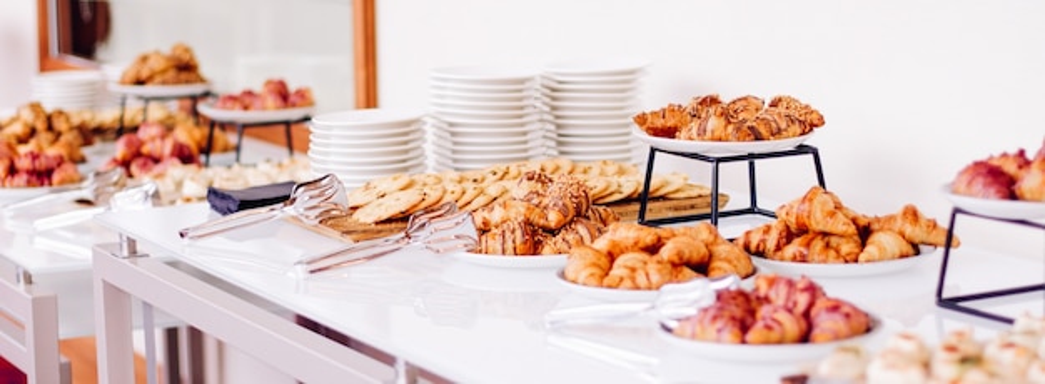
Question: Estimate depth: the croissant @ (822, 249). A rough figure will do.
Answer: Around 9 feet

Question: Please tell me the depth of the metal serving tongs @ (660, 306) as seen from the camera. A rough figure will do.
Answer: Around 9 feet

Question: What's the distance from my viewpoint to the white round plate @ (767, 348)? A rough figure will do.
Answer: Around 8 feet

